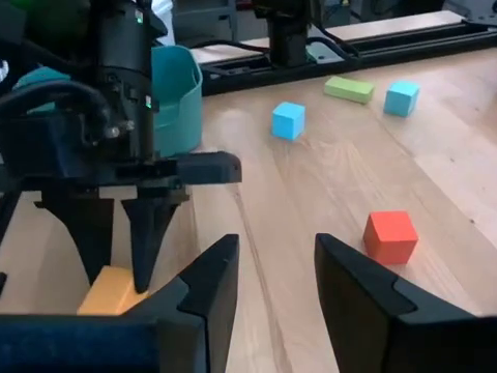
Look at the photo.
* **the light blue block at pixel <289, 112> distance from viewpoint:** 15 in
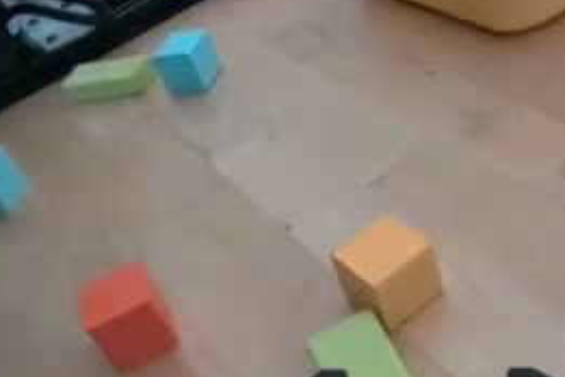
* **the light blue block at pixel <185, 57> distance from viewpoint:** 18 in
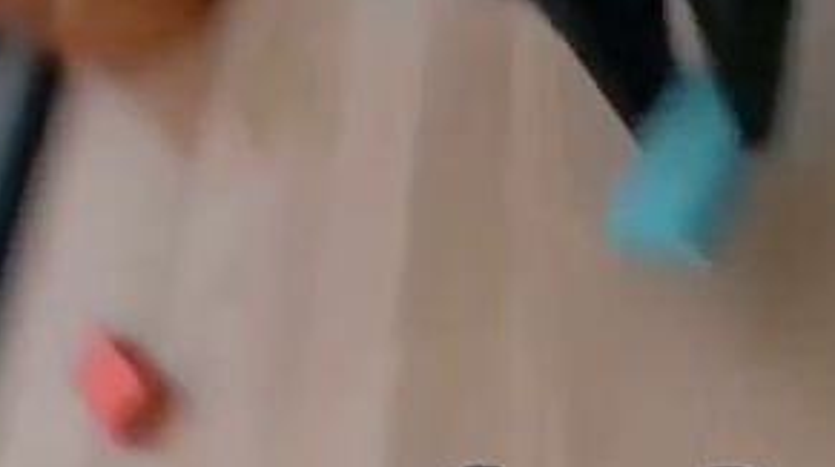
* **the orange block at pixel <119, 379> distance from viewpoint:** 17 in
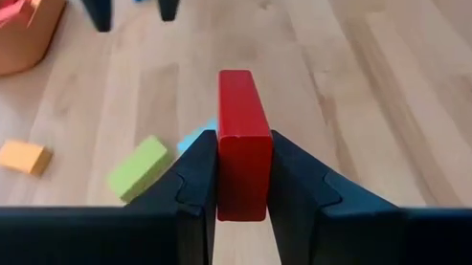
* **the red block at pixel <243, 131> distance from viewpoint:** 3 in
